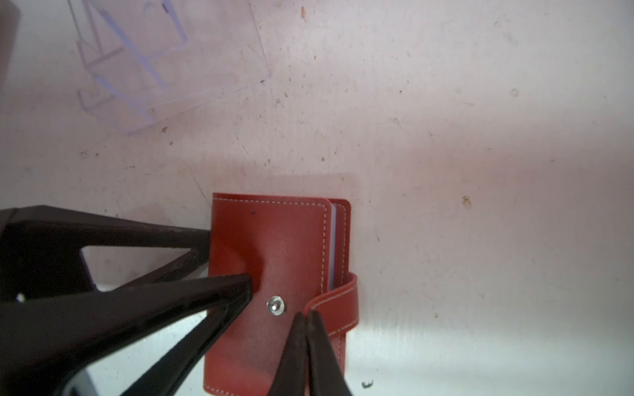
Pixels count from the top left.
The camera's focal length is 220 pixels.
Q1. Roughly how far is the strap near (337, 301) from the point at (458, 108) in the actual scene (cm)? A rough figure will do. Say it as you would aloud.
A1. thirteen centimetres

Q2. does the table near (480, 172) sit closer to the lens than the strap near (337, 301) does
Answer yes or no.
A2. no

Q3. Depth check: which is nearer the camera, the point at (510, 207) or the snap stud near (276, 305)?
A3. the snap stud near (276, 305)

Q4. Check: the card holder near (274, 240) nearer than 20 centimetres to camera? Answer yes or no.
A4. yes

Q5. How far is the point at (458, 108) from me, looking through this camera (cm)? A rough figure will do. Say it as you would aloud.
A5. fourteen centimetres

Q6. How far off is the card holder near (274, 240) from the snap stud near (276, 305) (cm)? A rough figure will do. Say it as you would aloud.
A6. three centimetres

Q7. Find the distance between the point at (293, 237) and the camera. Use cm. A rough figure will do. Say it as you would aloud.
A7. eleven centimetres

